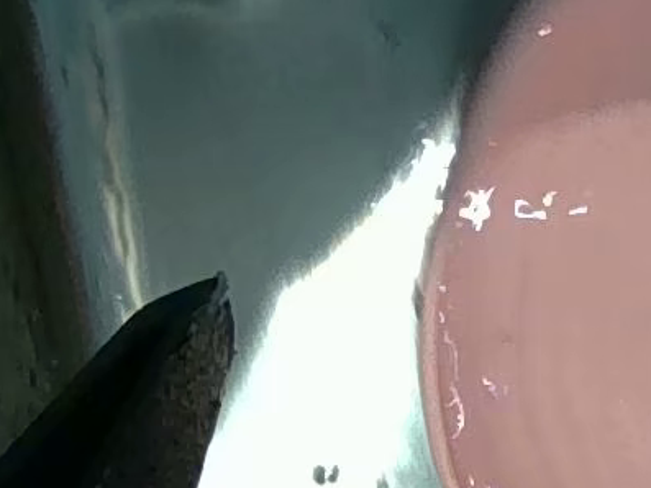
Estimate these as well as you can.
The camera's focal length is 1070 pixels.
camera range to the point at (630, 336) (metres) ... 0.162
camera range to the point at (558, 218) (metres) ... 0.153
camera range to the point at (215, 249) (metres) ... 0.187
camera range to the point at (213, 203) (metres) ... 0.183
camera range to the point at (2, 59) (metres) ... 0.168
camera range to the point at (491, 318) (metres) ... 0.159
